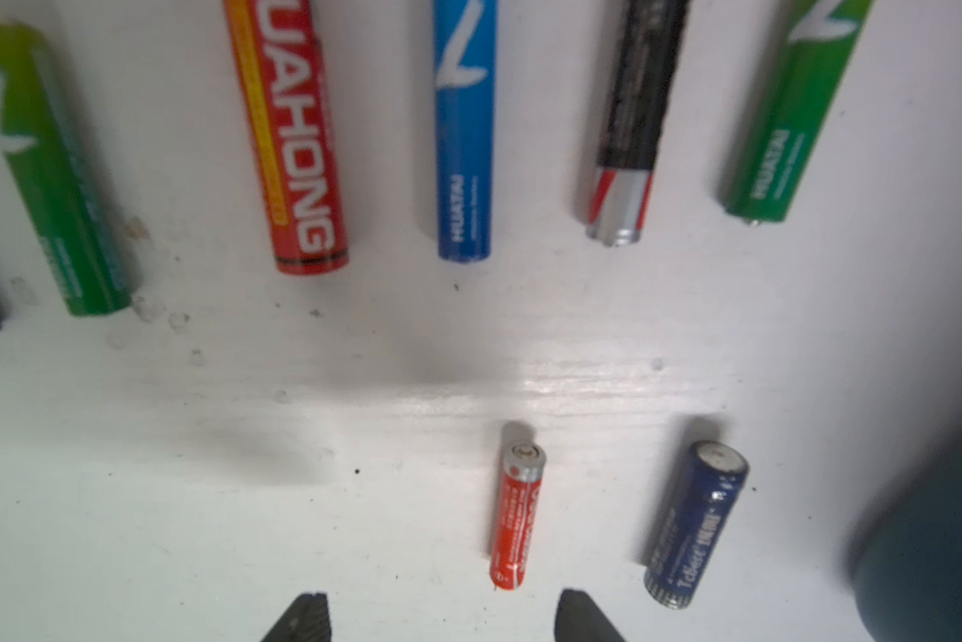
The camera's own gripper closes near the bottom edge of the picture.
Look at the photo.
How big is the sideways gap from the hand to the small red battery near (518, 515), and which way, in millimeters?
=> right by 18
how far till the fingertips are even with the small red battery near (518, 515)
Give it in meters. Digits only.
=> 0.021
